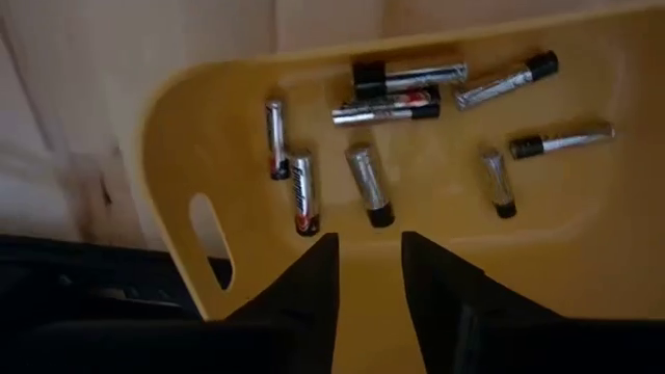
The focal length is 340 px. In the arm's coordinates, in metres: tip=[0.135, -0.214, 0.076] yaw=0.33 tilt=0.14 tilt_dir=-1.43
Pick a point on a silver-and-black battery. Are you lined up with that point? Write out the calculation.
Silver-and-black battery: pixel (361, 157)
Going straight down, the gripper lands at: (358, 161)
Offset right in the image: about 0.001 m
Offset up in the image: about 0.002 m
Image right, in the arm's axes = (cos(yaw), sin(yaw)) = (cos(0.33), sin(0.33)) = (0.946, 0.324)
Image up, in the arm's axes = (-sin(yaw), cos(yaw)) = (-0.324, 0.946)
Move = offset right * image right + offset up * image up = 0.001 * (0.946, 0.324) + 0.002 * (-0.324, 0.946) = (0.000, 0.002) m
Goal = tip + move = (0.135, -0.214) + (0.000, 0.002) = (0.135, -0.212) m
Distance to move = sqrt(0.000^2 + 0.002^2) = 0.002 m
Lined up (within 0.02 m)? 0.002 < 0.02, so yes
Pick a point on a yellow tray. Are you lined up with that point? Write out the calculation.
Yellow tray: pixel (576, 254)
Going straight down, the gripper lands at: (358, 161)
Offset right in the image: about 0.118 m
Offset up in the image: about -0.048 m
Image right, in the arm's axes = (cos(yaw), sin(yaw)) = (cos(0.33), sin(0.33)) = (0.946, 0.324)
Image up, in the arm's axes = (-sin(yaw), cos(yaw)) = (-0.324, 0.946)
Move = offset right * image right + offset up * image up = 0.118 * (0.946, 0.324) + (-0.048) * (-0.324, 0.946) = (0.127, -0.007) m
Goal = tip + move = (0.135, -0.214) + (0.127, -0.007) = (0.262, -0.221) m
Distance to move = sqrt(0.127^2 + (-0.007)^2) = 0.127 m
Lined up (within 0.02 m)? 0.127 >= 0.02, so no
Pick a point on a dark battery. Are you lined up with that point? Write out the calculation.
Dark battery: pixel (377, 82)
Going straight down, the gripper lands at: (358, 161)
Offset right in the image: about 0.007 m
Offset up in the image: about 0.041 m
Image right, in the arm's axes = (cos(yaw), sin(yaw)) = (cos(0.33), sin(0.33)) = (0.946, 0.324)
Image up, in the arm's axes = (-sin(yaw), cos(yaw)) = (-0.324, 0.946)
Move = offset right * image right + offset up * image up = 0.007 * (0.946, 0.324) + 0.041 * (-0.324, 0.946) = (-0.007, 0.041) m
Goal = tip + move = (0.135, -0.214) + (-0.007, 0.041) = (0.128, -0.173) m
Distance to move = sqrt((-0.007)^2 + 0.041^2) = 0.042 m
Lined up (within 0.02 m)? 0.042 >= 0.02, so no
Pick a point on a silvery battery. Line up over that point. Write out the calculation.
Silvery battery: pixel (277, 160)
Going straight down, the gripper lands at: (358, 161)
Offset right in the image: about -0.042 m
Offset up in the image: about 0.001 m
Image right, in the arm's axes = (cos(yaw), sin(yaw)) = (cos(0.33), sin(0.33)) = (0.946, 0.324)
Image up, in the arm's axes = (-sin(yaw), cos(yaw)) = (-0.324, 0.946)
Move = offset right * image right + offset up * image up = -0.042 * (0.946, 0.324) + 0.001 * (-0.324, 0.946) = (-0.040, -0.013) m
Goal = tip + move = (0.135, -0.214) + (-0.040, -0.013) = (0.095, -0.227) m
Distance to move = sqrt((-0.040)^2 + (-0.013)^2) = 0.042 m
Lined up already (within 0.02 m)? 0.042 >= 0.02, so no
